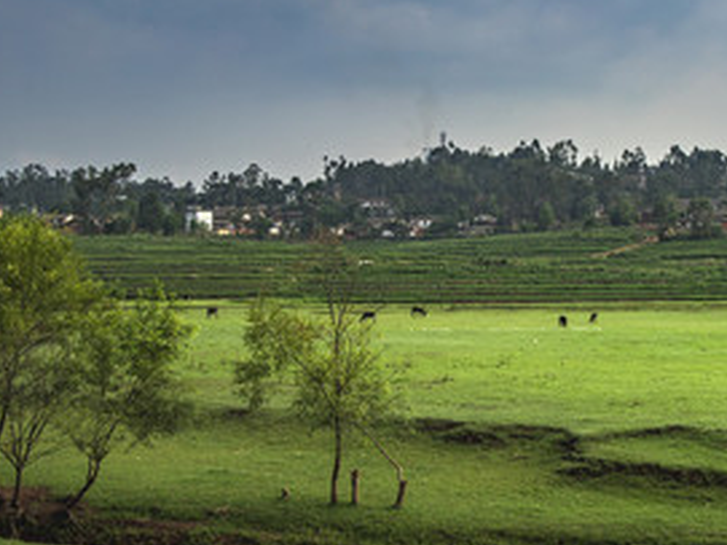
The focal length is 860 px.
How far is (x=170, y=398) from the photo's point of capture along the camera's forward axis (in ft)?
107

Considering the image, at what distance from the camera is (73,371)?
3158 cm

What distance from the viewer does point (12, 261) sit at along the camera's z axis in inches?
1243

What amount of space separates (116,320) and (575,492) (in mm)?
16867

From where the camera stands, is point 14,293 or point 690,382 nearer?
point 14,293

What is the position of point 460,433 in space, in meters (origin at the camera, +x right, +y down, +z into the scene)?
(4.06, 6.51, 35.09)

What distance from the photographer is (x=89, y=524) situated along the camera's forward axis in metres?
30.2

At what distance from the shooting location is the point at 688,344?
5503 cm

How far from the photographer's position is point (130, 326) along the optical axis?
1237 inches

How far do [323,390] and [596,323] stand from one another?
4744 centimetres

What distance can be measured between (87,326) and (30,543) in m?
7.03

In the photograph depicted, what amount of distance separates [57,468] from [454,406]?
52.7 ft

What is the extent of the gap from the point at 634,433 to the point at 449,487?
7863 millimetres

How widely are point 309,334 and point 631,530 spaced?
485 inches

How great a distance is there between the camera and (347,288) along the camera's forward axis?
1204 inches

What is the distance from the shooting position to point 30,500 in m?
32.5

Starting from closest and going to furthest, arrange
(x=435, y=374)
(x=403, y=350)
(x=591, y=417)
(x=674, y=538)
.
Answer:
(x=674, y=538) < (x=591, y=417) < (x=435, y=374) < (x=403, y=350)

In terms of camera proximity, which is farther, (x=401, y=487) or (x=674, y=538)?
(x=401, y=487)

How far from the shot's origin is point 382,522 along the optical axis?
2759 cm

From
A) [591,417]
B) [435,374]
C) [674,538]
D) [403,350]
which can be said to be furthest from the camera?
[403,350]

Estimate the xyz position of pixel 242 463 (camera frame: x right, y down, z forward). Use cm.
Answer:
(-441, 728, 3478)

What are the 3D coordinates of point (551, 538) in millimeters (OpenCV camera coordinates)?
(5626, 7824, 25307)
